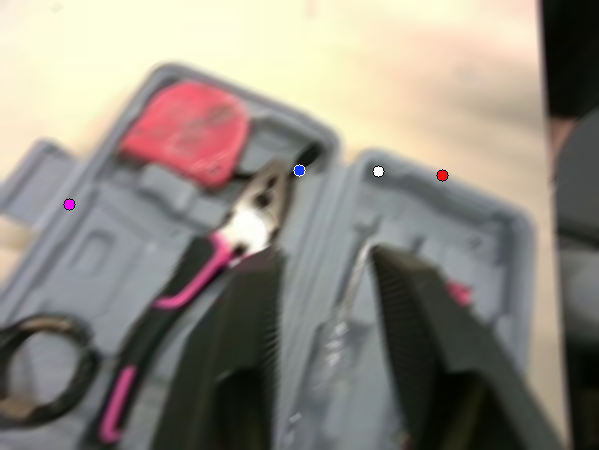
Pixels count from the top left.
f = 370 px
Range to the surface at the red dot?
Its depth is about 22.0 centimeters.
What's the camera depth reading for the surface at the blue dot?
Looks like 21.0 centimeters.
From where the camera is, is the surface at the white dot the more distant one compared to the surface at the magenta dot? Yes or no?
yes
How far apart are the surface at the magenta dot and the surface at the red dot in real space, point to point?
About 20.5 centimeters, straight-line.
